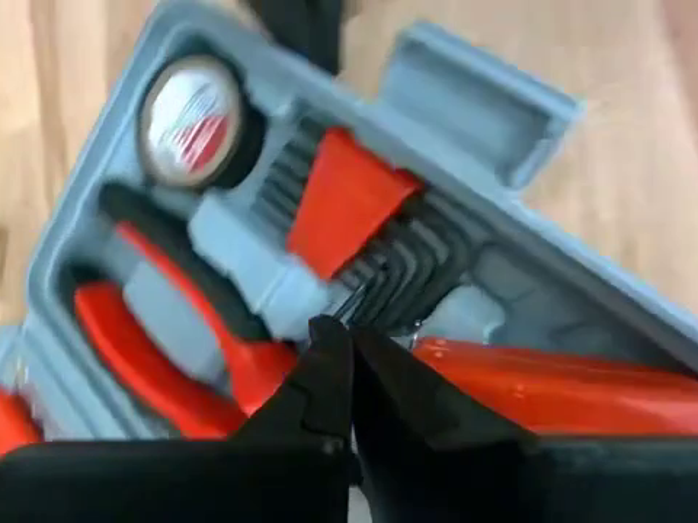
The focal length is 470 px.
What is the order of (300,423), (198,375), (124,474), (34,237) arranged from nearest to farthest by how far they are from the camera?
(124,474), (300,423), (198,375), (34,237)

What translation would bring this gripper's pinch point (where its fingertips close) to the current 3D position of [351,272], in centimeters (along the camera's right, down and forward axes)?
(-0.1, -1.6, 0.4)

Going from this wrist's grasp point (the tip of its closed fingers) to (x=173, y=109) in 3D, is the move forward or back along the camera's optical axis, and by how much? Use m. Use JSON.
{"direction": "forward", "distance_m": 0.024}

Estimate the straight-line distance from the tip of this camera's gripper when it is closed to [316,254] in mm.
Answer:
23

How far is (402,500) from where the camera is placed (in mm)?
68

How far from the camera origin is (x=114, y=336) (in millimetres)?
134

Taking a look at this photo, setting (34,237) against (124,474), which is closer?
(124,474)

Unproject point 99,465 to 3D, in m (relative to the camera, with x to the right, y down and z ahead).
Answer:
(-0.018, 0.015, 0.032)

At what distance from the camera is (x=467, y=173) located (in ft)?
0.345

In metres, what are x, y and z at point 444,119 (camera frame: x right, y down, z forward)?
(0.022, -0.033, 0.112)

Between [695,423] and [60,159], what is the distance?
0.215m

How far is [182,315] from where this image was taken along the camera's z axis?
13.2 cm

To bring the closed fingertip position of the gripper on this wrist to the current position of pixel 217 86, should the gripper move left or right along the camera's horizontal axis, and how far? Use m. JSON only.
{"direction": "left", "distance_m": 0.038}

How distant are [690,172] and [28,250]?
22.5 centimetres

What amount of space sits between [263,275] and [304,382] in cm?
5.0

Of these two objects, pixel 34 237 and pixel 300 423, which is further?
pixel 34 237

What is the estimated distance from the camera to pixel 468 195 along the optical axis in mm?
104

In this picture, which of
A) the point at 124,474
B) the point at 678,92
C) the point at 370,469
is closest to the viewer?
the point at 124,474

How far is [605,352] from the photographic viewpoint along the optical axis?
0.105m

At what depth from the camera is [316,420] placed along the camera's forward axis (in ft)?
0.203

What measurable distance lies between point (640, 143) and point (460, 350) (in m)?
0.061

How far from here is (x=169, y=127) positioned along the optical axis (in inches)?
5.28

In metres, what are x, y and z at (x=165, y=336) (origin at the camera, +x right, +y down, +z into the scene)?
(-0.054, 0.022, 0.135)

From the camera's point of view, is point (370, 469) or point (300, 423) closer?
point (300, 423)

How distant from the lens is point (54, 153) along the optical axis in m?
0.185

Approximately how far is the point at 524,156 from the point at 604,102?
2.5cm

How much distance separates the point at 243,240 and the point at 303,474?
0.303 feet
